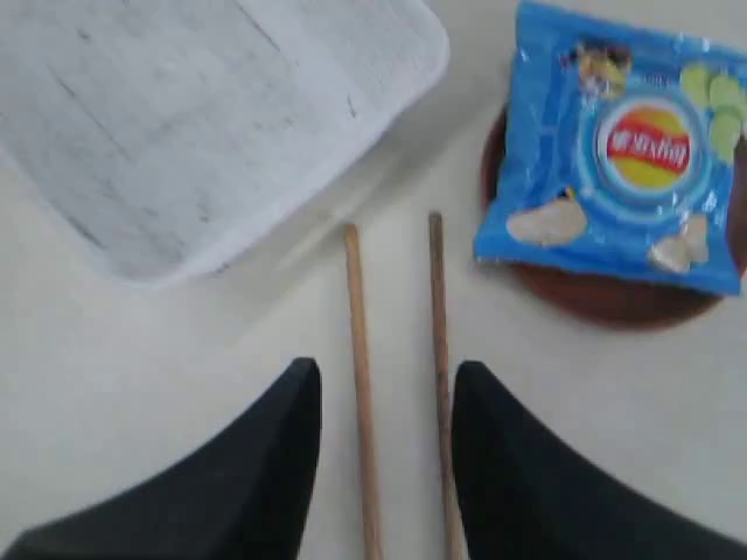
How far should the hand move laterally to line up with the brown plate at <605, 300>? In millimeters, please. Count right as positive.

119

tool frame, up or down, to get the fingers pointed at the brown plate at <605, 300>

down

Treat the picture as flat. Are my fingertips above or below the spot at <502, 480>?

above

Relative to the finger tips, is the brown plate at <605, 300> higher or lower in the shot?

higher

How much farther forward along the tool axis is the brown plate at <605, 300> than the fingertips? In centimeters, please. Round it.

17

